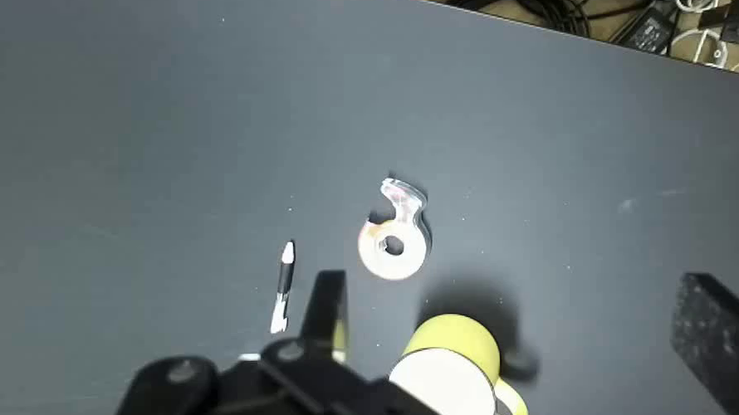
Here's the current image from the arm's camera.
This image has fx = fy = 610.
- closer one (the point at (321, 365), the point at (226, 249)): point at (321, 365)
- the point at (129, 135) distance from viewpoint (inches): 25
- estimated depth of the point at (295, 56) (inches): 22
